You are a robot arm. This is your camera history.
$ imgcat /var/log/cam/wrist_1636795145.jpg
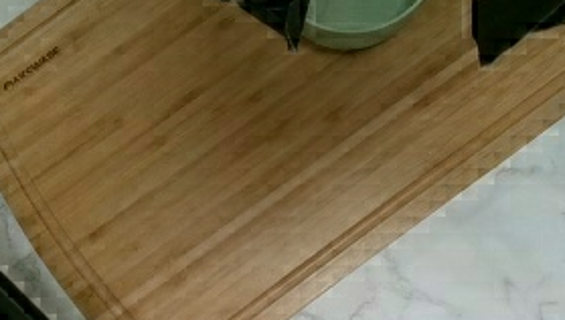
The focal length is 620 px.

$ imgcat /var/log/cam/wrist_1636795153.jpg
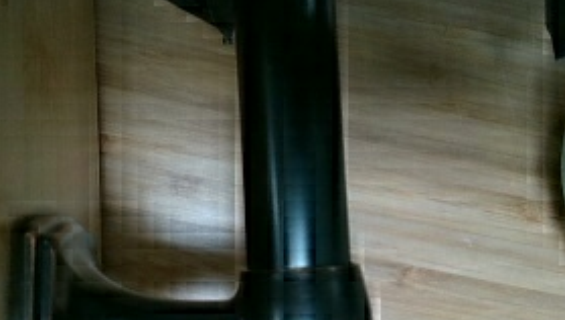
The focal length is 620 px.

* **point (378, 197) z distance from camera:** 20 centimeters
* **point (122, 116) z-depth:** 19 centimeters
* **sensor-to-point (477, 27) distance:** 21 centimeters
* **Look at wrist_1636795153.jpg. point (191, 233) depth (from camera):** 19 centimeters
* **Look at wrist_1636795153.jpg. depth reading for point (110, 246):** 19 centimeters
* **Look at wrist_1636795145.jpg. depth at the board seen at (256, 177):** 44 centimeters
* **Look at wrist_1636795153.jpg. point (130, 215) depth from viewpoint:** 19 centimeters
